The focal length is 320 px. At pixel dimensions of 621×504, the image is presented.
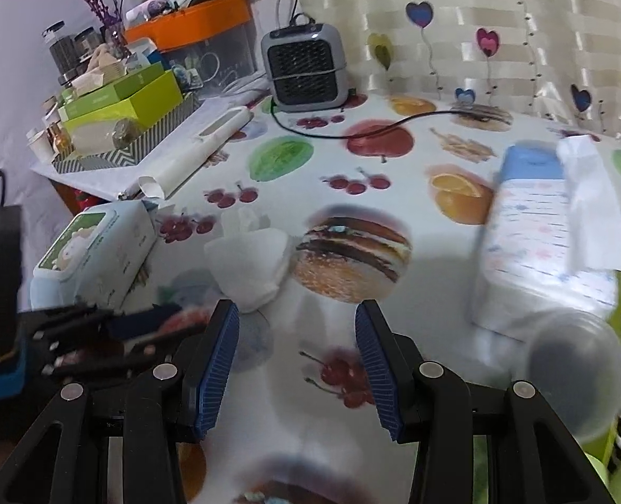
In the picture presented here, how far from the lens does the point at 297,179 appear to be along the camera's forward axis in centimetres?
34.6

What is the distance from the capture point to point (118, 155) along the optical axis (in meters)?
0.465

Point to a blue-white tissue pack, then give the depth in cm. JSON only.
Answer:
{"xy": [544, 253], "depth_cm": 14.2}

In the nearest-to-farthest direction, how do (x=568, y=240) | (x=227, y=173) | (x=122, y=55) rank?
(x=568, y=240) < (x=227, y=173) < (x=122, y=55)

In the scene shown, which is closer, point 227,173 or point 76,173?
point 227,173

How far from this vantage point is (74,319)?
0.584 ft

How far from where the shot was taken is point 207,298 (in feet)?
0.842

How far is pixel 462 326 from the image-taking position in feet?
0.647

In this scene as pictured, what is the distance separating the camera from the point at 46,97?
0.681 meters

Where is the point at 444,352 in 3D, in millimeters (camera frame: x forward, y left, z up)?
(190, -86, -65)

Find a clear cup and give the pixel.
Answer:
(576, 369)

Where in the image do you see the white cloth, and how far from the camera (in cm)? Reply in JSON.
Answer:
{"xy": [252, 266], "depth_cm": 24.1}

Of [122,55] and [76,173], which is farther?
[122,55]

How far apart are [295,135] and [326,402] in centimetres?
34.0

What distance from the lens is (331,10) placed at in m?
0.437

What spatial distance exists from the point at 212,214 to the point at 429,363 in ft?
0.958

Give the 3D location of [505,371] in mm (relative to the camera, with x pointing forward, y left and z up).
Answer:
(169, -124, -78)

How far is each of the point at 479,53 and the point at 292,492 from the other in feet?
1.969

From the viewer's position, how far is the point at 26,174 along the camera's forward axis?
72.2 cm

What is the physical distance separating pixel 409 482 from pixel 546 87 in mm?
613
